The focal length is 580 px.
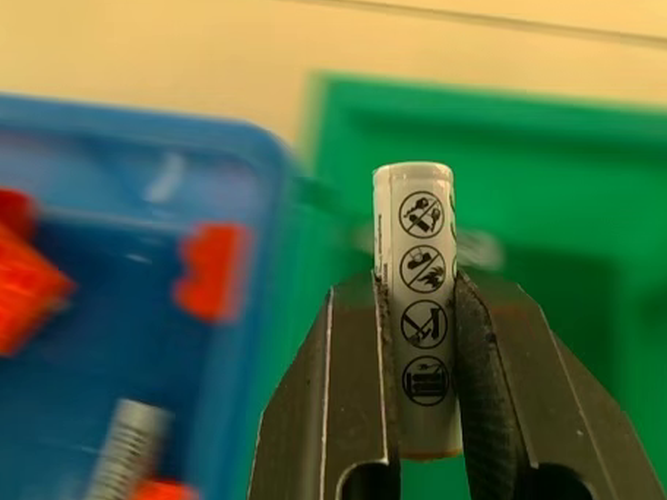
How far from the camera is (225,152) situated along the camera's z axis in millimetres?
162

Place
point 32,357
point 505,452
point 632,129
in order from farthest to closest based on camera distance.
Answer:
point 32,357
point 632,129
point 505,452

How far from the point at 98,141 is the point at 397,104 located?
0.089m

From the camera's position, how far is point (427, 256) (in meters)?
0.090

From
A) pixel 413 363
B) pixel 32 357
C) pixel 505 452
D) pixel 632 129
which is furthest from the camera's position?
pixel 32 357

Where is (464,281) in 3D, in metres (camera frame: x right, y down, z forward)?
(0.019, 0.005, 0.085)

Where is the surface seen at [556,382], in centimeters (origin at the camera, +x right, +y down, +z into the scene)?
(2.4, 1.5, 6.3)

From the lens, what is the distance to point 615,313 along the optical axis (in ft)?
0.638

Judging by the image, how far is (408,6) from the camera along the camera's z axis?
25.2 centimetres

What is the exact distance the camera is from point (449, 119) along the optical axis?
15.1 cm

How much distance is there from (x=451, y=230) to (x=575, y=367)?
0.033 m

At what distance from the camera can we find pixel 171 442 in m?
0.186

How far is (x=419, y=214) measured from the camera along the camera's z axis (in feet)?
0.299

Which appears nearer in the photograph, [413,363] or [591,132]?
[413,363]

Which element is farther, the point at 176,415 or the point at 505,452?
the point at 176,415

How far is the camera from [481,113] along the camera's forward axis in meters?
0.150

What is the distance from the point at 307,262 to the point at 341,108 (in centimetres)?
4.1

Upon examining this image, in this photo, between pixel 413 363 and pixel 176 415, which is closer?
pixel 413 363

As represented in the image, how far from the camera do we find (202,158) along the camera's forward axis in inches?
6.62

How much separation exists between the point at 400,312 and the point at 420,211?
0.054 feet

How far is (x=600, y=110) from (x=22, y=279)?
179mm

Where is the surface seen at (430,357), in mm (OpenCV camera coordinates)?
(15, 16, 87)
